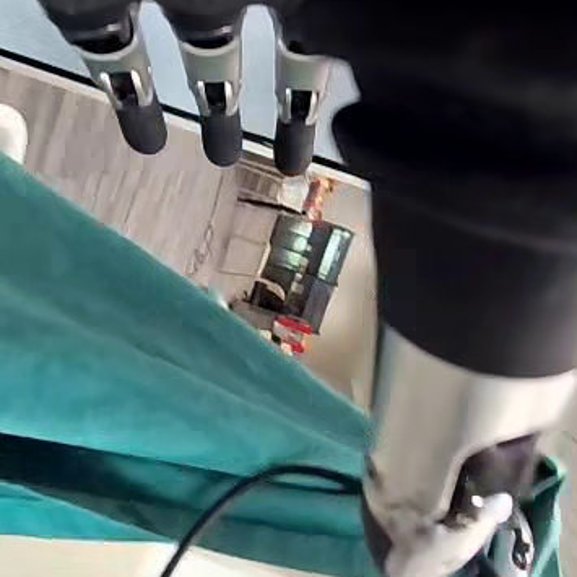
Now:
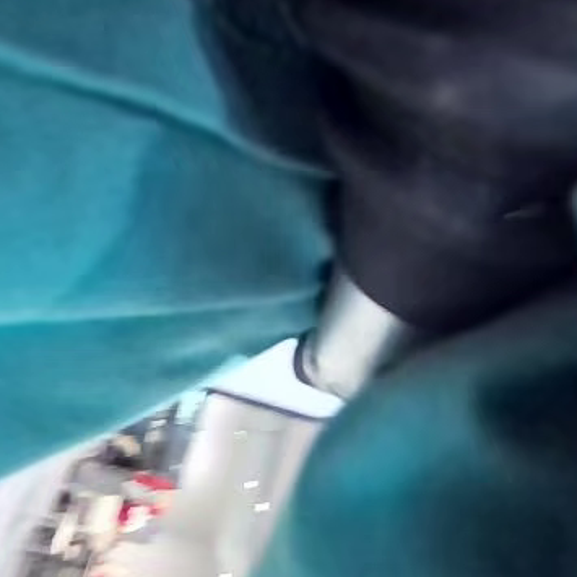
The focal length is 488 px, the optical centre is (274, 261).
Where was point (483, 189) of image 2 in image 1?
moved
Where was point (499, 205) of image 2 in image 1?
moved
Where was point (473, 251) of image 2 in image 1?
moved
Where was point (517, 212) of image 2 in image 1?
moved
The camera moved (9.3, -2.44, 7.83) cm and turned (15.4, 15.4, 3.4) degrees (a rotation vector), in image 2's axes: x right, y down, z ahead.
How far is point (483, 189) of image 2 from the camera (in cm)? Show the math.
Match in image 1: it moved, so can't triangulate
Estimated depth ≈ 6.2 cm
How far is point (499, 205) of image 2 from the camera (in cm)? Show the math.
Match in image 1: it moved, so can't triangulate
Estimated depth ≈ 6.3 cm
